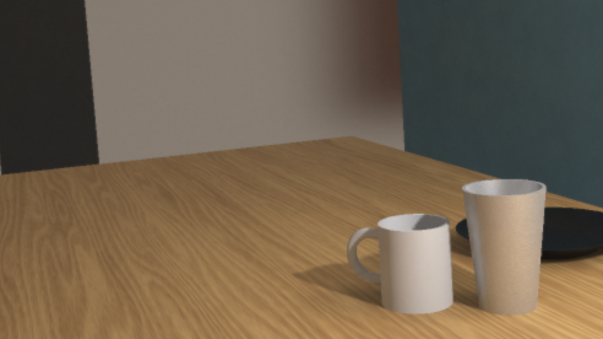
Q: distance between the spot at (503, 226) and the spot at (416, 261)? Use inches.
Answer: about 3 in
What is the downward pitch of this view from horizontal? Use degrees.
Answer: about 10°
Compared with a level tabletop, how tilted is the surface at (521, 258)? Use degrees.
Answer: about 84°
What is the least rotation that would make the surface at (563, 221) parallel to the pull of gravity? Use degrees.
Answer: about 67°
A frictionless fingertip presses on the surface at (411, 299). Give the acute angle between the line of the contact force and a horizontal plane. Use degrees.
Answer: about 0°
